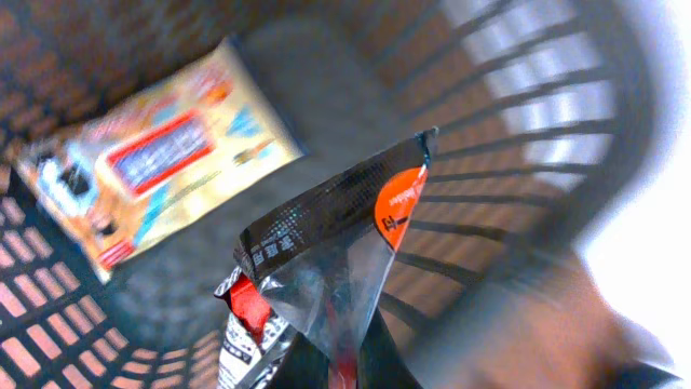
What's the actual width across the packet located at x=127, y=176?

approximately 10.6 cm

Could you estimate how far the basket is from the camera?

approximately 27.8 cm

How long is the packet located at x=127, y=176, as best you can tell?

approximately 19.4 cm

